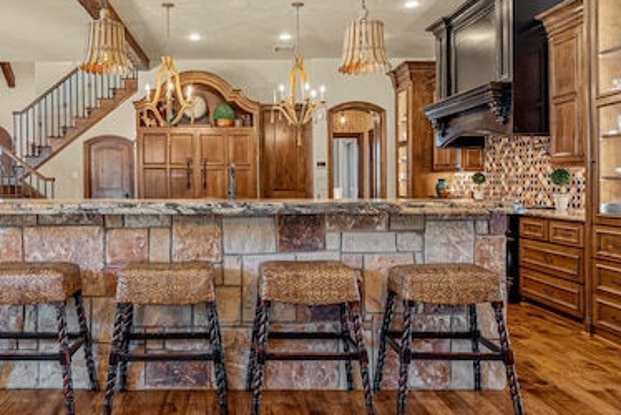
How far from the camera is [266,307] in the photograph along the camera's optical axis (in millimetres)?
2469

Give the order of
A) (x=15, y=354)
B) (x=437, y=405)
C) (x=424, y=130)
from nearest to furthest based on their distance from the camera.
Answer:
1. (x=15, y=354)
2. (x=437, y=405)
3. (x=424, y=130)

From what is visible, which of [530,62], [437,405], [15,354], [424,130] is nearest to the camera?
[15,354]

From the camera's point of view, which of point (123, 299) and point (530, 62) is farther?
point (530, 62)

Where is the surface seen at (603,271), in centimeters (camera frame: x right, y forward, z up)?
(198, 394, -43)

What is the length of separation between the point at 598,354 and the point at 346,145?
9.32m

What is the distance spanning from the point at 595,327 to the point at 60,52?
7390 millimetres

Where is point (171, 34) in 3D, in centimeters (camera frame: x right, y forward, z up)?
(-180, 670, 224)

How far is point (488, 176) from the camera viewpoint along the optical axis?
22.1 ft

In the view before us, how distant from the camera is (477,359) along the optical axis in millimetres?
2502

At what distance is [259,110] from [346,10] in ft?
7.76

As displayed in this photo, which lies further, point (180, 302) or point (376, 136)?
point (376, 136)

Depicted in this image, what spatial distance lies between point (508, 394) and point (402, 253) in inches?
34.4

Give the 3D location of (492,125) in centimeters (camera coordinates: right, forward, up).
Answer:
(166, 519, 77)

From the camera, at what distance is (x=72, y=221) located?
269cm

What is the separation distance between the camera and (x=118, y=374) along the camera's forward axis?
2.72 m

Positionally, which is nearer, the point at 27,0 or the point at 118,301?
the point at 118,301

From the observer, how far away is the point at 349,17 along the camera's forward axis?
623 cm

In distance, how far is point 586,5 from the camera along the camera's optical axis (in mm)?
4120

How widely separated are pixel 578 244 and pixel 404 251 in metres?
1.98

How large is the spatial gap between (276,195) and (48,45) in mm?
3983

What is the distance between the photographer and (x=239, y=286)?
9.17 ft

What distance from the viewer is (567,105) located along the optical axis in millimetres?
4558
